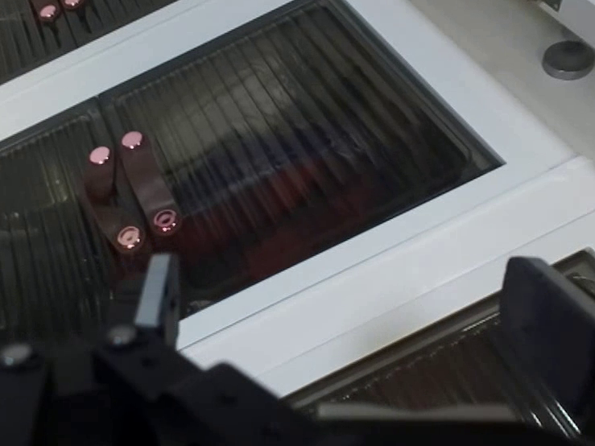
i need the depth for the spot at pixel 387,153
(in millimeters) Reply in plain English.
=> The spot at pixel 387,153 sits 351 millimeters from the camera.
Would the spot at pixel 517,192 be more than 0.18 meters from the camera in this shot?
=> yes
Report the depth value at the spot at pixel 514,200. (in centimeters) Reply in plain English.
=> Seen from the camera, the spot at pixel 514,200 lies at a depth of 30.8 centimeters.
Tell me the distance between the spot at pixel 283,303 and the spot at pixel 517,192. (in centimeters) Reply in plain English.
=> distance from the spot at pixel 283,303 to the spot at pixel 517,192 is roughly 12.9 centimeters
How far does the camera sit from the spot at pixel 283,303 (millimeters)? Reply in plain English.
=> Looking through the camera, the spot at pixel 283,303 is about 300 millimeters away.
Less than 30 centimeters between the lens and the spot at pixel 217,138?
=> no
